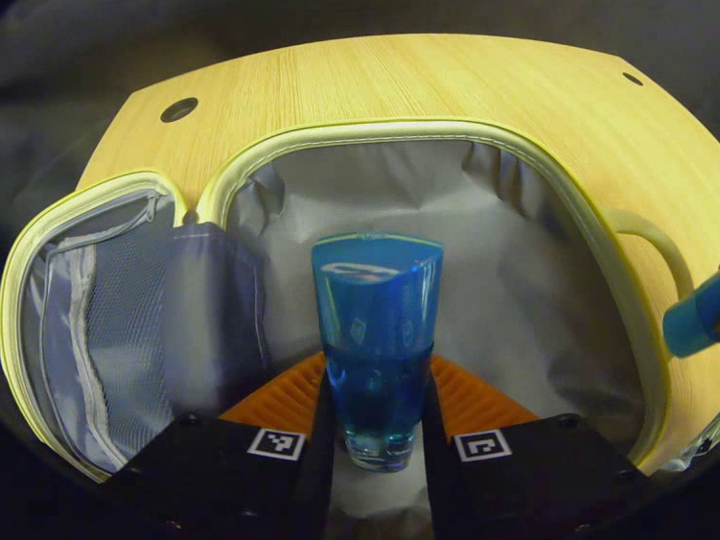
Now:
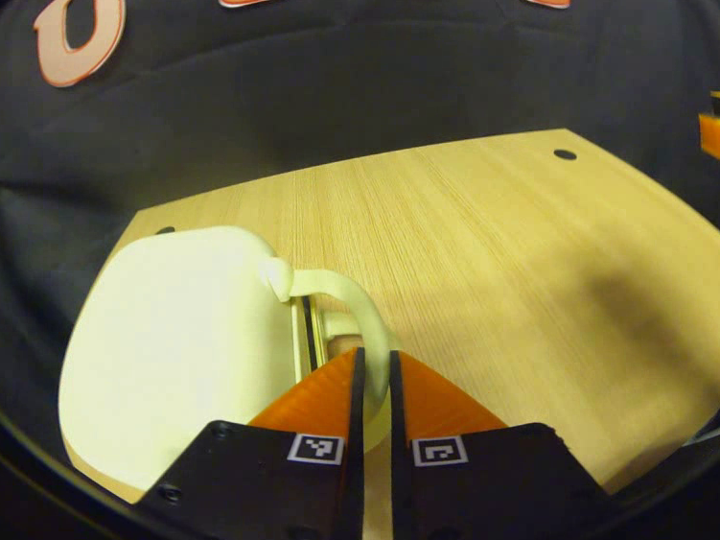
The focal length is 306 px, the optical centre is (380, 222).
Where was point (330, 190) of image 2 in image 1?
[442, 64]
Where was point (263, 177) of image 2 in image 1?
[338, 46]
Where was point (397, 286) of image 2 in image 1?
[580, 171]
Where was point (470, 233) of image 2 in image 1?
[603, 130]
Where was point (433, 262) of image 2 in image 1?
[593, 151]
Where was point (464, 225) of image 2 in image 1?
[594, 122]
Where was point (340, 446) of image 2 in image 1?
on the gripper
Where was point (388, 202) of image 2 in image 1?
[517, 86]
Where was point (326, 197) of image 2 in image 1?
[443, 70]
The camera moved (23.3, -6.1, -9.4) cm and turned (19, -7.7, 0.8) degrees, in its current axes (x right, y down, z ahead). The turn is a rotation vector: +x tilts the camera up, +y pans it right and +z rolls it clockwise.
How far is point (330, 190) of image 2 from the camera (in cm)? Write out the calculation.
In image 1: (442, 64)
Lens distortion: too large to triangulate
Estimated depth ≈ 53.2 cm
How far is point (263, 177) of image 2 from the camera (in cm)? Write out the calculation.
In image 1: (338, 46)
Lens distortion: too large to triangulate
Estimated depth ≈ 59.5 cm
